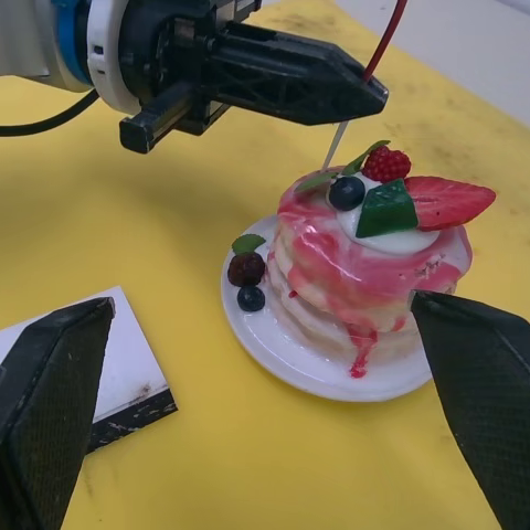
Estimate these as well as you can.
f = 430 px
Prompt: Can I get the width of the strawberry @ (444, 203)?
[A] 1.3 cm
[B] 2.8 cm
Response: B

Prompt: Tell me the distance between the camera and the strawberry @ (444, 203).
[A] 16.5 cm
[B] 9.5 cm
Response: A

